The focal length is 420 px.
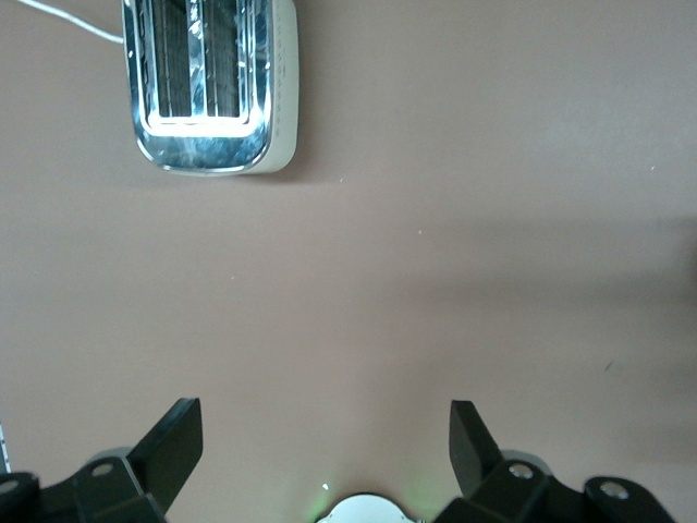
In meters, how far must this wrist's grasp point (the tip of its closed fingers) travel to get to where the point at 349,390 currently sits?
0.552

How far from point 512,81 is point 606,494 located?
0.602 meters

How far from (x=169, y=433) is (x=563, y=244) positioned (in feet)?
2.068

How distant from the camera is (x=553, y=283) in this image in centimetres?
64.2

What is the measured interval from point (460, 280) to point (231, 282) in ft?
1.171

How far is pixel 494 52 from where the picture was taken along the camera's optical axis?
0.577 m

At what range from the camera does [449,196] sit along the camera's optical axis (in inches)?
24.47

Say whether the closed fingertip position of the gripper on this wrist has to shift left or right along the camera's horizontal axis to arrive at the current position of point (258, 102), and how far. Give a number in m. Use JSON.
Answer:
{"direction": "left", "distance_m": 0.087}

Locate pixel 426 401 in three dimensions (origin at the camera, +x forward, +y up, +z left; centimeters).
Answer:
(69.5, -22.3, -12.3)

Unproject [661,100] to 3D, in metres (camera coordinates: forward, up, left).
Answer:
(0.581, 0.230, -0.430)

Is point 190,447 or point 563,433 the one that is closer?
point 190,447

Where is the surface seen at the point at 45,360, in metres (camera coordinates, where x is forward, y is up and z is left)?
(0.711, -0.160, 0.521)

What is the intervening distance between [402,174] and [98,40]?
0.476 metres

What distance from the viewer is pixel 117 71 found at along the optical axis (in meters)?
0.606

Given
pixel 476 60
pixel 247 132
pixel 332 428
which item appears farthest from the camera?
pixel 332 428

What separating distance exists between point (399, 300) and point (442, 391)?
0.566ft

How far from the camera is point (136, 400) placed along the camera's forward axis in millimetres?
720

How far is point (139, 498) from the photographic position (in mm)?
96

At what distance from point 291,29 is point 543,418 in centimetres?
69.2

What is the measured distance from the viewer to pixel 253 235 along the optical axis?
0.649 meters

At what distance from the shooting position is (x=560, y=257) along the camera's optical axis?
63.4cm

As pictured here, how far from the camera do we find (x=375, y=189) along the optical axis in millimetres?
624

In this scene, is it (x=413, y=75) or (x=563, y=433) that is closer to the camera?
(x=413, y=75)

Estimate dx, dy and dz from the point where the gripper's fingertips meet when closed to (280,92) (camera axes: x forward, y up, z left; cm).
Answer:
(30.9, 25.8, 7.0)

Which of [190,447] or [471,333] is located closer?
[190,447]

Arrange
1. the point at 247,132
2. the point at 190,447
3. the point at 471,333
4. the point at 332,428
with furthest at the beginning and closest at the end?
1. the point at 332,428
2. the point at 471,333
3. the point at 247,132
4. the point at 190,447

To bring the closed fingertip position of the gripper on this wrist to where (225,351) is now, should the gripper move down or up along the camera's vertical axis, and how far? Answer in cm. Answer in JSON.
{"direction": "down", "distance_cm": 7.8}
